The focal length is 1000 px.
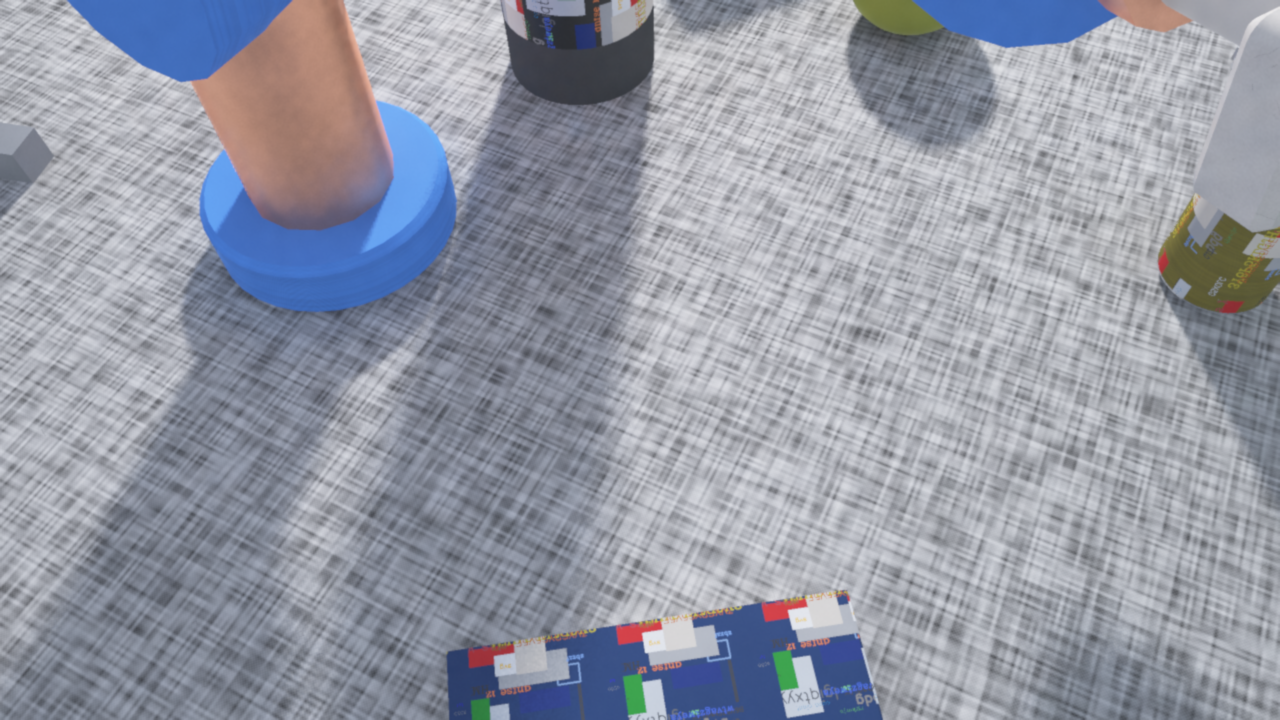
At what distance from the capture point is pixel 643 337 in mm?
491

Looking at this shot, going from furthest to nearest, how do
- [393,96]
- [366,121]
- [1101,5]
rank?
[393,96] → [366,121] → [1101,5]

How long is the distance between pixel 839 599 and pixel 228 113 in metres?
0.326

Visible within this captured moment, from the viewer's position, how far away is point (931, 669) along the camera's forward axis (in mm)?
396

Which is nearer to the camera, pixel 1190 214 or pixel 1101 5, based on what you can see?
pixel 1101 5

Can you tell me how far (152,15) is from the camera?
367 mm

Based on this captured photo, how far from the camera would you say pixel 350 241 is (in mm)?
485

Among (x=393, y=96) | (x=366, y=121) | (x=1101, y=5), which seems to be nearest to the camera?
(x=1101, y=5)

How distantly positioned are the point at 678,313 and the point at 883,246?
4.53 inches

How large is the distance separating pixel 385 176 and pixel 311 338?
0.089 meters

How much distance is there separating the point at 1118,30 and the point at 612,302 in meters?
0.367

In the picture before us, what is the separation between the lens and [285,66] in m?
0.413

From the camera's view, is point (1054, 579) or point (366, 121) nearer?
point (1054, 579)

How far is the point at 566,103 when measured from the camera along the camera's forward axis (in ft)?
1.920

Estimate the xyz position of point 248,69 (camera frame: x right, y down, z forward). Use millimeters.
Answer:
(-160, -119, 407)

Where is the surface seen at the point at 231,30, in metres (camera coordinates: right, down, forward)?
(-0.149, -0.120, 0.364)

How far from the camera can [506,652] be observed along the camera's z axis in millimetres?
379

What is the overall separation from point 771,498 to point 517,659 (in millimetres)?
133

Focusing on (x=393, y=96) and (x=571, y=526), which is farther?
(x=393, y=96)

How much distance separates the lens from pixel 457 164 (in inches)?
22.08

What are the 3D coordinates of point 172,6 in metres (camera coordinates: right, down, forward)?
(-0.166, -0.126, 0.354)

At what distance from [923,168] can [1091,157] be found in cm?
9.3

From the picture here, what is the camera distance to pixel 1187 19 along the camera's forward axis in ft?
1.093
